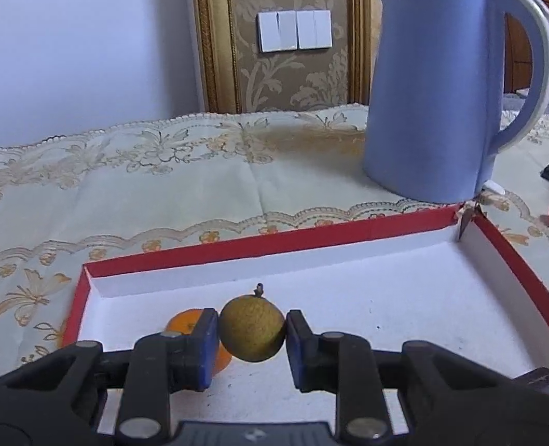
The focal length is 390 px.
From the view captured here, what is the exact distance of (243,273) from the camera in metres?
0.29

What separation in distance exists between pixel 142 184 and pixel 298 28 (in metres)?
0.58

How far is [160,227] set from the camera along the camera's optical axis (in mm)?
361

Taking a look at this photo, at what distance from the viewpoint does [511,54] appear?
955 millimetres

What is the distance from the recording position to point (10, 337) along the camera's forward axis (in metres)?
0.24

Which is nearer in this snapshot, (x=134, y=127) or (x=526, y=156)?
(x=526, y=156)

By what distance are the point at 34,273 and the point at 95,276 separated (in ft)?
0.30

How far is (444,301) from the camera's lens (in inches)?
10.61

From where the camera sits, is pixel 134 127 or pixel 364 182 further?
pixel 134 127

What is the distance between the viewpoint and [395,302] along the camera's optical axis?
10.68 inches

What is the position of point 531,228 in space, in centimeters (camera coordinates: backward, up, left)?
(-34.0, -0.6, -26.9)

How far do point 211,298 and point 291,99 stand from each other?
0.71 meters

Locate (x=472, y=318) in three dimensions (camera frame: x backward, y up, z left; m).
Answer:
(-0.253, -0.070, -0.147)

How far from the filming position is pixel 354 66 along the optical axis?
34.67 inches

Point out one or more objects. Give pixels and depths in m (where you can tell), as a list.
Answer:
- orange [182, 322]
- red tray [265, 244]: 0.289 m
- small brown-green round fruit [252, 330]: 0.133 m

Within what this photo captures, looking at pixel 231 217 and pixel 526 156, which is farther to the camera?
pixel 526 156

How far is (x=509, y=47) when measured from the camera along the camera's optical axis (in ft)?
3.09

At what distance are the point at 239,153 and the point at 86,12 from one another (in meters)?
0.58
